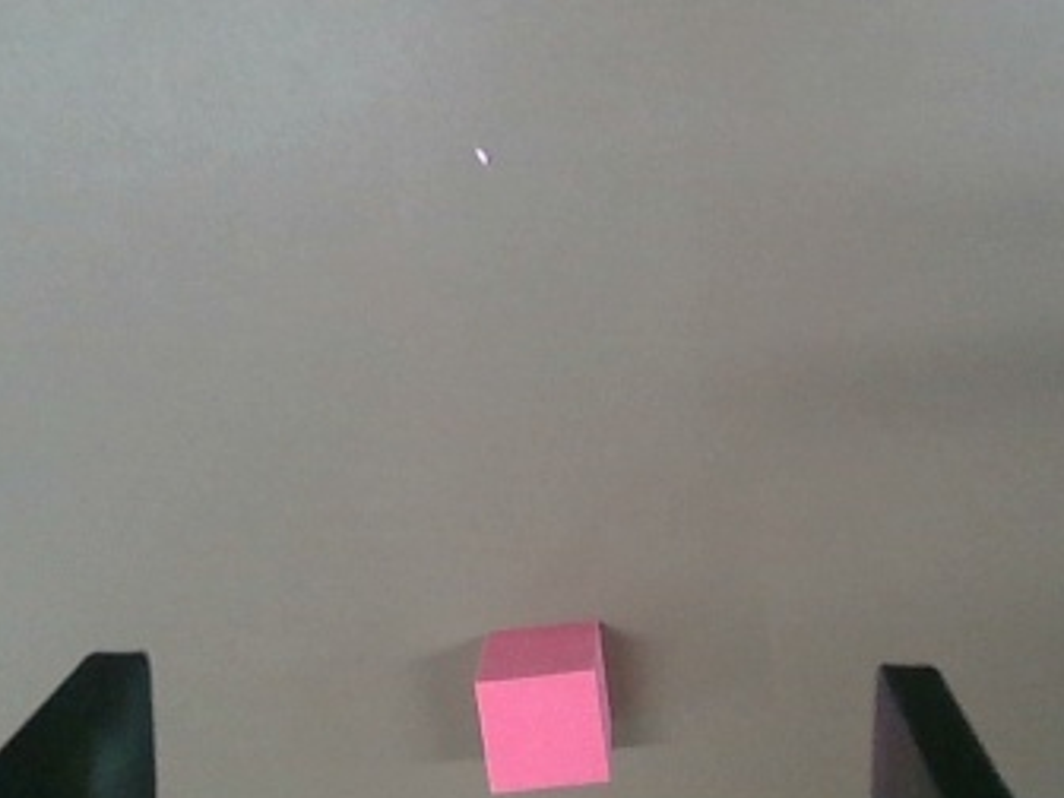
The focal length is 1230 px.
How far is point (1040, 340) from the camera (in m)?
0.635
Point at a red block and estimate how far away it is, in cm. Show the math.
Location: (546, 714)
Edges: (536, 629), (551, 790)
Span in pixels = sqrt((551 - 536)^2 + (790 - 629)^2) = 162 px
Physical span ≈ 7.9 cm
Depth = focal length * physical span / span in pixels = 1230 * 7.9 / 162 = 60.0 cm
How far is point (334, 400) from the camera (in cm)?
64.4
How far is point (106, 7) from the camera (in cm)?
61.7
